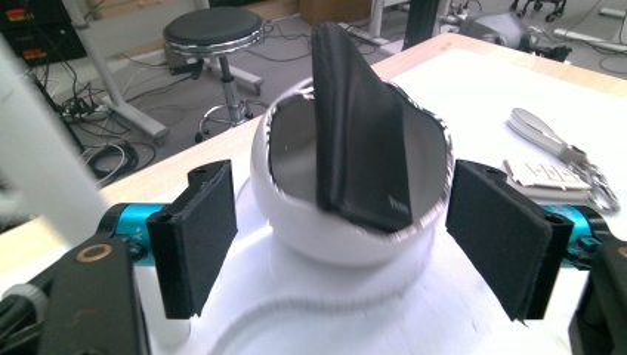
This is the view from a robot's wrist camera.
**Question:** Need depth of the spot at pixel (578, 116) from the camera. (in inches) Round it. Leave out the unit.
**Answer:** 15

**Question:** I'd like to know the distance between the spot at pixel (287, 182) and the spot at pixel (80, 197). (in inches) Round it. Leave out the unit.
**Answer:** 4

**Question:** Could you estimate how far the spot at pixel (287, 182) is from the camera? (in inches) Round it. Leave out the unit.
**Answer:** 7

**Question:** Is the spot at pixel (80, 197) out past 6 inches from the camera?
**Answer:** No

**Question:** Does the spot at pixel (203, 281) sit beyond the 7.5 inches mark from the camera?
**Answer:** No

